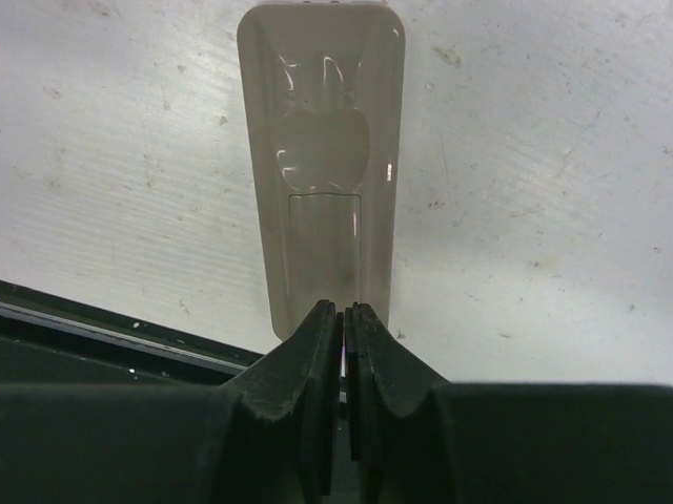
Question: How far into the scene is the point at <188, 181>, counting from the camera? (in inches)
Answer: about 7 in

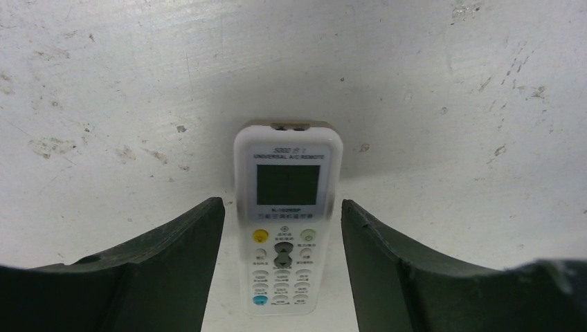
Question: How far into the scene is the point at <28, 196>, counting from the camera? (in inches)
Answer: about 6 in

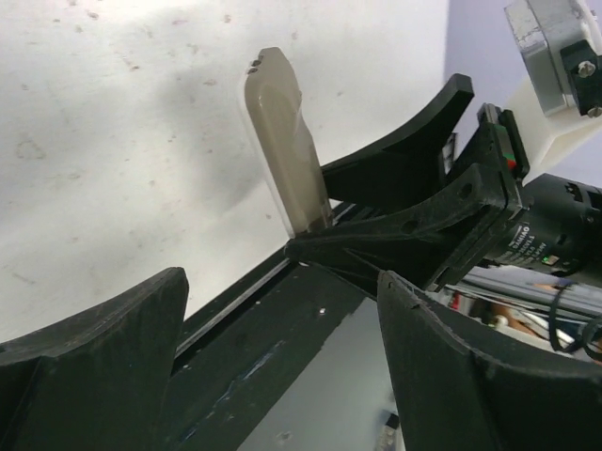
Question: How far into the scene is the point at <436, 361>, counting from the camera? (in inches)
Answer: about 3 in

